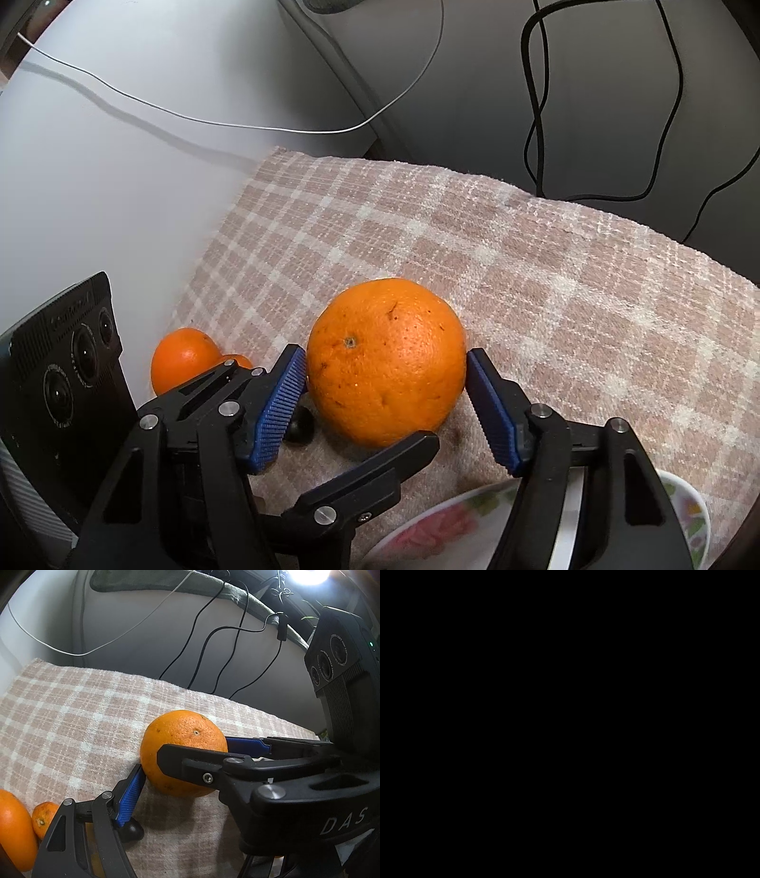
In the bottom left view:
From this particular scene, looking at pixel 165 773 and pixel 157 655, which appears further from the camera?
pixel 157 655

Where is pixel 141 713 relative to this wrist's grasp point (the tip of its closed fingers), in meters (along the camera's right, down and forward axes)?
(-0.053, -0.052, 0.034)

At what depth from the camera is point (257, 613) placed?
0.211 m

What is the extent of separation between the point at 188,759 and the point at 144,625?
1.005ft

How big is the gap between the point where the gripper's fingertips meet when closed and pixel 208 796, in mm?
43

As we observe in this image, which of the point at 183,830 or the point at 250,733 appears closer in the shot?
the point at 183,830

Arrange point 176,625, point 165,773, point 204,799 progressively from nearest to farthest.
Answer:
point 165,773 < point 204,799 < point 176,625

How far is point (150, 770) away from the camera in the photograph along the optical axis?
97 millimetres

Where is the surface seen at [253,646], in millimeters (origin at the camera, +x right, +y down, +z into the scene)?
(156, -192, 281)

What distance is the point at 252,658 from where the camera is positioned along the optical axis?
308 millimetres

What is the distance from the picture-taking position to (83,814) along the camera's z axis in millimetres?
54

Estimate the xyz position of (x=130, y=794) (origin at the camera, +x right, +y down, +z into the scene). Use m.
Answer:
(-0.035, 0.042, 0.080)

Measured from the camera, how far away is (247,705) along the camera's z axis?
1.431ft

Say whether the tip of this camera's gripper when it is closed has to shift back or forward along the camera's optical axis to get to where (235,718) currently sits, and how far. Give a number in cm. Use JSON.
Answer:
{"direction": "forward", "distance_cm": 9.6}

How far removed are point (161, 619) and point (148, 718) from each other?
0.226 meters

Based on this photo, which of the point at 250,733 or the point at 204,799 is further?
the point at 250,733

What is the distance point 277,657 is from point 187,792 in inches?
15.06

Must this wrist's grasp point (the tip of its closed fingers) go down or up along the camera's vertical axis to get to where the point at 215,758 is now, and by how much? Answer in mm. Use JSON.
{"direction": "up", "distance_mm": 21}

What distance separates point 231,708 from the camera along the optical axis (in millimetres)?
234

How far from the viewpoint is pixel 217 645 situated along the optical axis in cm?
28.8

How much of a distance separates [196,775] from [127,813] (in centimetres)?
4.9

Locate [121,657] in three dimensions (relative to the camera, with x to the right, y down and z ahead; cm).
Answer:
(-16.3, -17.3, 30.6)

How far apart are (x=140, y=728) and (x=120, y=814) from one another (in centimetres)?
10.4

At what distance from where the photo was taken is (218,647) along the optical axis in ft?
0.962

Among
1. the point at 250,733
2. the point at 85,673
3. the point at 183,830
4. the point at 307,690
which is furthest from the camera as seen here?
the point at 307,690

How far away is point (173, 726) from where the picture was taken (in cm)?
10.0

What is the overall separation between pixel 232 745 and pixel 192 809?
0.072 m
